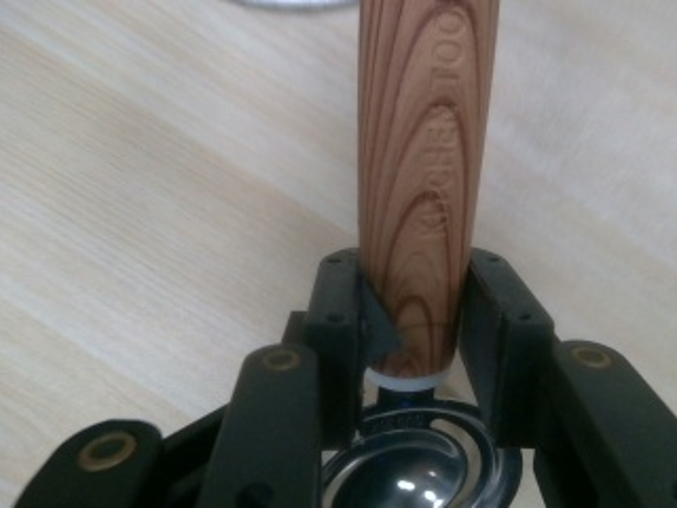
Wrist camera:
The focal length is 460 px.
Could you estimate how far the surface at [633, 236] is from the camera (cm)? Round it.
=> About 13 cm.
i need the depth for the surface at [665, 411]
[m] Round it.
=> About 0.06 m.
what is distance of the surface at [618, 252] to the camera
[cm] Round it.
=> About 13 cm.
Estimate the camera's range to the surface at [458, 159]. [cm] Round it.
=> About 8 cm.
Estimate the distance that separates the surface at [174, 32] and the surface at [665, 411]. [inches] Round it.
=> About 6 in.
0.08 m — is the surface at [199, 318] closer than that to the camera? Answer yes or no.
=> No.
